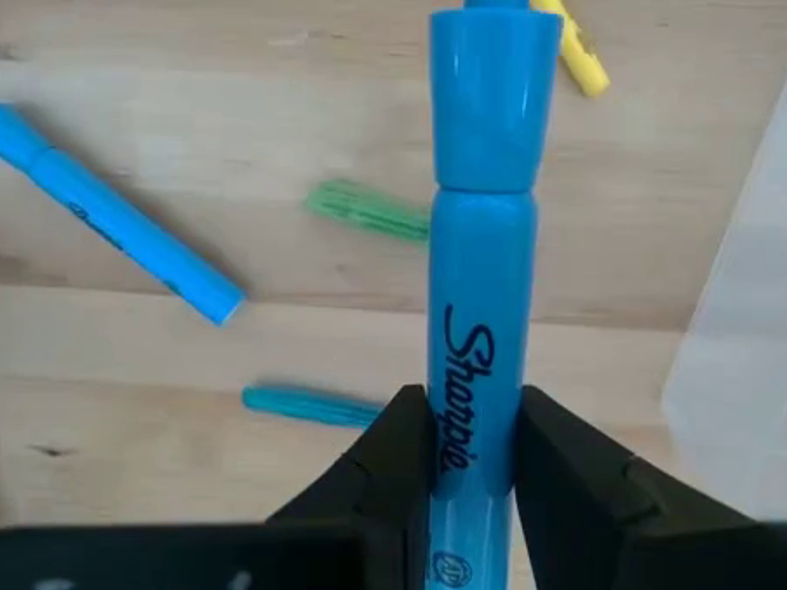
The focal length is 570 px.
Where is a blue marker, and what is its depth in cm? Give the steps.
Location: (2, 131)
Opposite edges: (90, 225), (115, 192)
Size in pixels = √((115 − 90)² + (225 − 192)²) = 41 px
Actual size ≈ 1.6 cm
Depth = focal length × actual size ÷ size in pixels = 570 × 1.6 ÷ 41 = 22.2 cm
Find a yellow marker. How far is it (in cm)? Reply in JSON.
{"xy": [582, 61], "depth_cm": 19.4}
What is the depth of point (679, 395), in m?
0.250
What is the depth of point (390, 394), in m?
0.259
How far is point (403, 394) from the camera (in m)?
0.102
